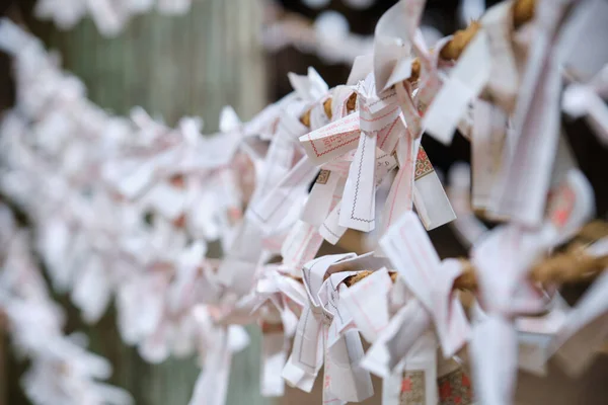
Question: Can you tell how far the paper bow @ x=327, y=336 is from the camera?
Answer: 650 mm

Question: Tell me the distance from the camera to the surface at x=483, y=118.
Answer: 562 mm

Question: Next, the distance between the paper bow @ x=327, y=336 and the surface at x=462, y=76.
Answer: 212 mm

